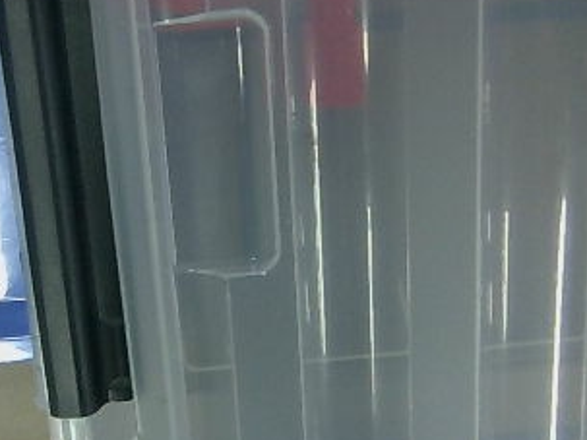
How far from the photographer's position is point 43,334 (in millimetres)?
289

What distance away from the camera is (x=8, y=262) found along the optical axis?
454mm

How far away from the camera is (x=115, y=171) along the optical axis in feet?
0.932

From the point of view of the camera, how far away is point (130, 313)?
0.295m

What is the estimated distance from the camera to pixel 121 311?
0.294m

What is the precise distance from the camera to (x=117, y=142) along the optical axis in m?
0.282

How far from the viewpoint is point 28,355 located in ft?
1.461

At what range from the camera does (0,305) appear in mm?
457

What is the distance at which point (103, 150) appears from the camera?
281 mm
